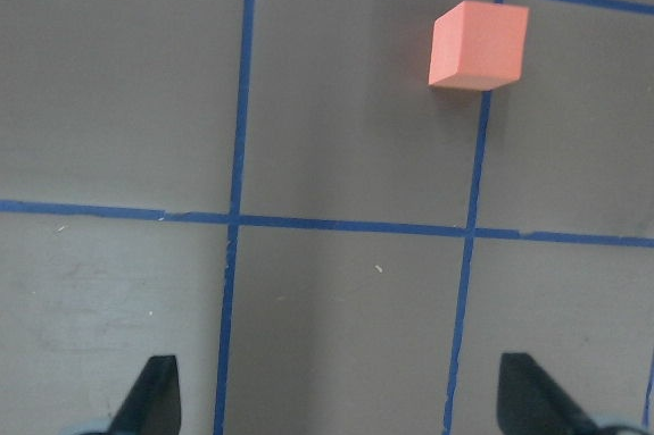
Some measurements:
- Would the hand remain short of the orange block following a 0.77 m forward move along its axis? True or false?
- false
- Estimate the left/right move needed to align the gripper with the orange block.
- My estimate is 0.135 m to the right.
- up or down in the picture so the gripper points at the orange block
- Direction: up.
